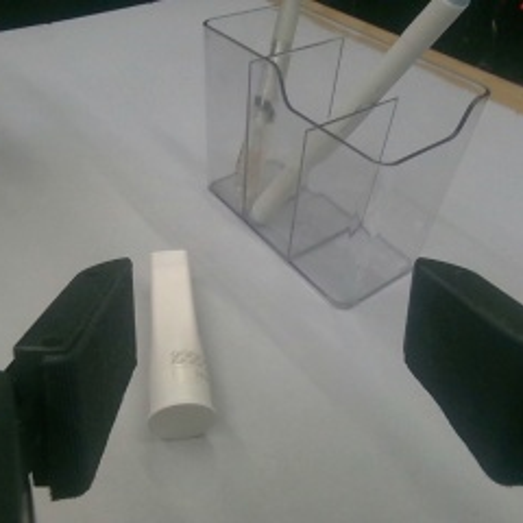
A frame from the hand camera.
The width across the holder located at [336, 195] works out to 13.1 cm.
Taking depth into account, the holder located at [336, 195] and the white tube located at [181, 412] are 10.9 cm apart.
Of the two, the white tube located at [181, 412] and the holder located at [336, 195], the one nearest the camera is the white tube.
